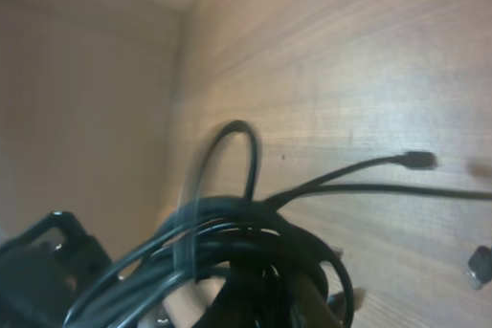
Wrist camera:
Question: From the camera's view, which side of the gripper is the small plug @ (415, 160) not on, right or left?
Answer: Left

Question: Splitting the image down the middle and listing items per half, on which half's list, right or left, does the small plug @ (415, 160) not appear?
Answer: Left

